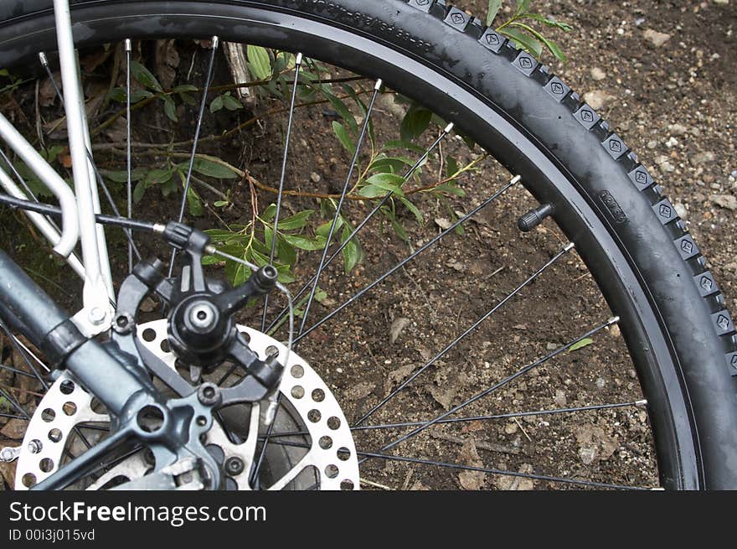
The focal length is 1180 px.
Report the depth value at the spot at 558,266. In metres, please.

Approximately 0.872 metres.

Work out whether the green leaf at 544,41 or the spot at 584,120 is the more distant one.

The green leaf at 544,41.

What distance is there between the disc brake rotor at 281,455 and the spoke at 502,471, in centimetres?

Approximately 12.5 centimetres.

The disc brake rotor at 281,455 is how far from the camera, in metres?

Approximately 0.616 metres.

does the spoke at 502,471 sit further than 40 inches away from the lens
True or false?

False.

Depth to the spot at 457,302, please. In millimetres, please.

Approximately 853 millimetres.

